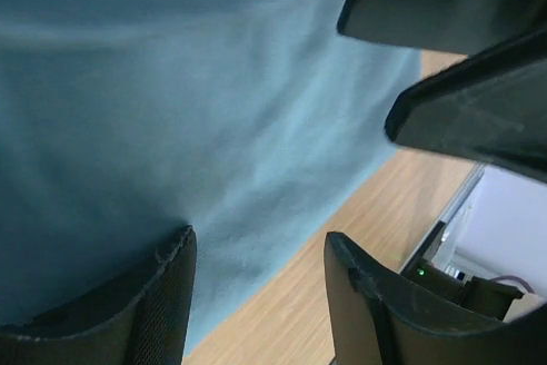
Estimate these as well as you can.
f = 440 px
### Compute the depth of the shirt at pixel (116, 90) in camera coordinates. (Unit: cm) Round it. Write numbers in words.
Ten centimetres.

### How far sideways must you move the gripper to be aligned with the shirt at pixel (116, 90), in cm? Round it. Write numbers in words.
Left three centimetres.

